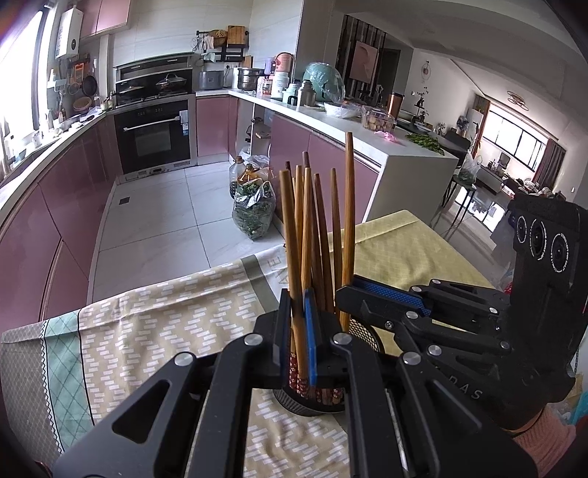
Guess how far the patterned tablecloth seen at x=165, y=324 is from the lens. Measure in centimeters. Format: JSON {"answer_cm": 23.4}
